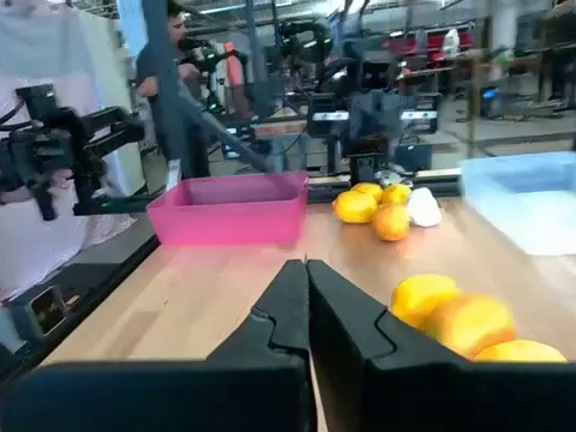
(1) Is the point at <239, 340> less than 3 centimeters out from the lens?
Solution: No.
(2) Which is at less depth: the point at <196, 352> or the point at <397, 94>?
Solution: point at <196, 352>
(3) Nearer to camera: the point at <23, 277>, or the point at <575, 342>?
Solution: point at <575, 342>
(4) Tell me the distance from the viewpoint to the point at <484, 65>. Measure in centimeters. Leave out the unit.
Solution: 400.8
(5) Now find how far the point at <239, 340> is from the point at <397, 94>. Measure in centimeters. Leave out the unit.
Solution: 54.5
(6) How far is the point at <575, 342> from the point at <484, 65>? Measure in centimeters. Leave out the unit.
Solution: 436.2
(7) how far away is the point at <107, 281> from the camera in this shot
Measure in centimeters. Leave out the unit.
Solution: 49.6
